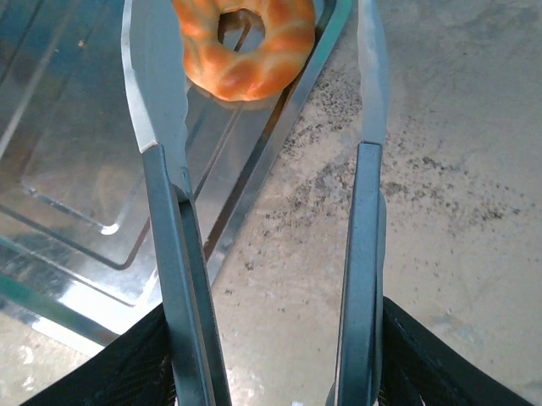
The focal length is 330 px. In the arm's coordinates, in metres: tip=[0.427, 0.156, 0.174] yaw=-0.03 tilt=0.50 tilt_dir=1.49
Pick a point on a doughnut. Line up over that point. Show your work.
Doughnut: pixel (246, 46)
Where the gripper would land: (271, 245)
Gap right in the picture ≈ -0.019 m
Gap up in the picture ≈ 0.154 m
Picture right, in the arm's axes = (cos(yaw), sin(yaw)) = (cos(-0.03), sin(-0.03)) = (1.000, -0.030)
Picture up, in the arm's axes = (-sin(yaw), cos(yaw)) = (0.030, 1.000)
Move = gap right × picture right + gap up × picture up = -0.019 × (1.000, -0.030) + 0.154 × (0.030, 1.000) = (-0.014, 0.155) m
Goal = tip + move = (0.427, 0.156) + (-0.014, 0.155) = (0.413, 0.311) m
Distance to move = √((-0.014)² + 0.155²) = 0.156 m
Lined up before moving (within 0.02 m)? 0.156 ≥ 0.02, so no
